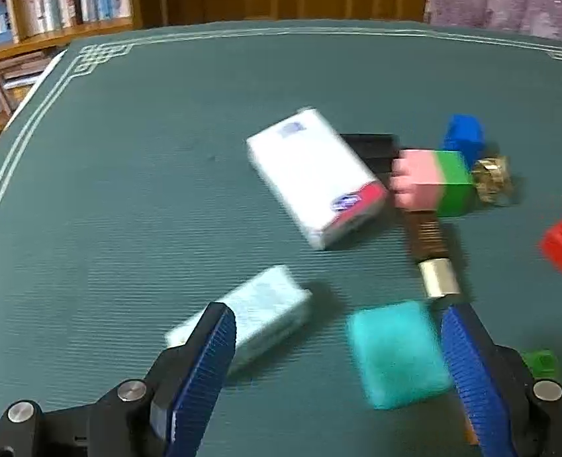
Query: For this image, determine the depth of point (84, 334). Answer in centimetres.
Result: Roughly 20.0 centimetres from the viewpoint.
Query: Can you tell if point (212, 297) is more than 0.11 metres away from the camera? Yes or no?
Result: Yes.
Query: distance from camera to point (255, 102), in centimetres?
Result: 34.7 centimetres, roughly.
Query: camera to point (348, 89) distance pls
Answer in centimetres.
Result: It's about 36.2 centimetres away.
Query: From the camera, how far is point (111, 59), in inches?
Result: The camera is 16.8 inches from point (111, 59).
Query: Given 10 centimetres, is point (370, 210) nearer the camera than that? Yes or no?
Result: No.
